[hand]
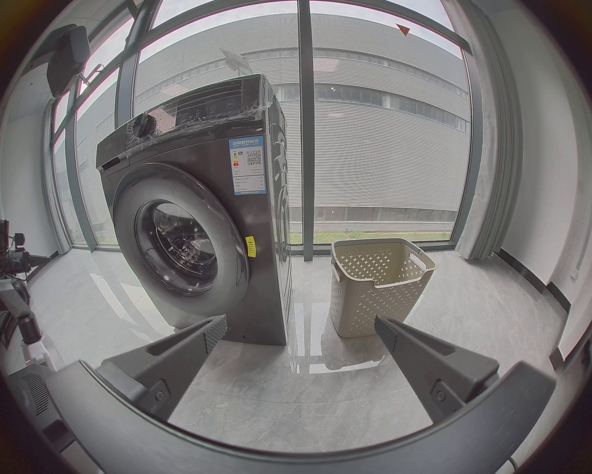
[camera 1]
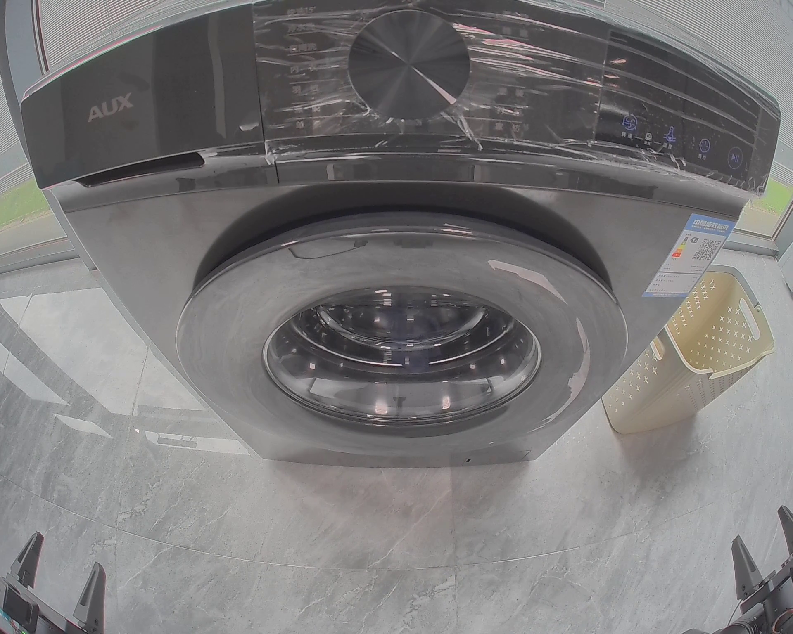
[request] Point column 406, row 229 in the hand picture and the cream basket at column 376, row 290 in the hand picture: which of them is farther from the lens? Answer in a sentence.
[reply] Point column 406, row 229 in the hand picture is deeper.
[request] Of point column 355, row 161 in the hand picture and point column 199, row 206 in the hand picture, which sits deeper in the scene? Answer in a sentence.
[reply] The more distant is point column 355, row 161 in the hand picture.
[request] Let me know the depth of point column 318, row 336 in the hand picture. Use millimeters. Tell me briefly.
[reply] Approximately 617mm.
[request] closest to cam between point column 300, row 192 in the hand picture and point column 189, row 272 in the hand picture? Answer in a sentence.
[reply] It looks like point column 189, row 272 in the hand picture is nearer.
